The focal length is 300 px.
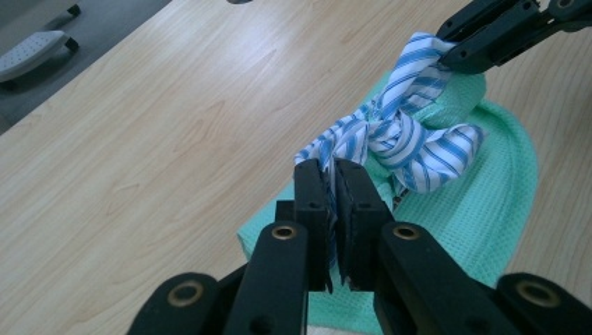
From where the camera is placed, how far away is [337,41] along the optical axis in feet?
0.901

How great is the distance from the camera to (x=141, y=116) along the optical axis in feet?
0.916

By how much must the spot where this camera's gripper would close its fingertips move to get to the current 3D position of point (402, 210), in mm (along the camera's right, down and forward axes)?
(55, 18, 69)

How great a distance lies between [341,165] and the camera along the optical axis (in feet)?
0.315

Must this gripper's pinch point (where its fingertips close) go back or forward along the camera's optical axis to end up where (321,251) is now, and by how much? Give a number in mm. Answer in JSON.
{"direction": "back", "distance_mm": 35}

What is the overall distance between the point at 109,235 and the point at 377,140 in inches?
8.25

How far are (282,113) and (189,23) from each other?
18.8cm

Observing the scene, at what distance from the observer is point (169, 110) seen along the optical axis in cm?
27.5

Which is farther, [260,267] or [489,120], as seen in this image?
[489,120]

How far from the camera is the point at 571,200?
0.170 m

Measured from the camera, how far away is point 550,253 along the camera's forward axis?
15.9cm

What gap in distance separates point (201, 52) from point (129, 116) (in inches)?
3.77

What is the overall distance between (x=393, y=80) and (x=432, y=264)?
8.6 cm

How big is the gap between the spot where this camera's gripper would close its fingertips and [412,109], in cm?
6.7

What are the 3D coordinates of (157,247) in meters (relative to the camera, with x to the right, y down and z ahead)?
(-0.097, 0.056, 0.210)

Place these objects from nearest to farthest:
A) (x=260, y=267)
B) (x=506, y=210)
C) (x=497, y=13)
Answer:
1. (x=260, y=267)
2. (x=497, y=13)
3. (x=506, y=210)

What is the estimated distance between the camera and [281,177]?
21.7 cm

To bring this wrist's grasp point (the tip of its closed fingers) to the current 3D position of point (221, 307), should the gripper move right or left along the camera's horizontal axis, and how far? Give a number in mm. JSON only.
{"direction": "left", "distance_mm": 24}

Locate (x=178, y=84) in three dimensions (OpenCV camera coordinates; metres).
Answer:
(-0.114, -0.080, 0.291)

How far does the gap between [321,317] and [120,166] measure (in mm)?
202

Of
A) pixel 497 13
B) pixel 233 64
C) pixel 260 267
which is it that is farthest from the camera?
pixel 233 64

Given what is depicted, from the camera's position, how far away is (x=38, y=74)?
1371 millimetres

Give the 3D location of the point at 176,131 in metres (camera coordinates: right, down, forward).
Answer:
(-0.103, -0.031, 0.260)

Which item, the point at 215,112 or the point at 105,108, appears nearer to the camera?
the point at 215,112

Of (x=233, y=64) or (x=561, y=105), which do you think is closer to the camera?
(x=561, y=105)

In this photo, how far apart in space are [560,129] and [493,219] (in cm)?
8.0

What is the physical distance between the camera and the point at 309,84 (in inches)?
10.05
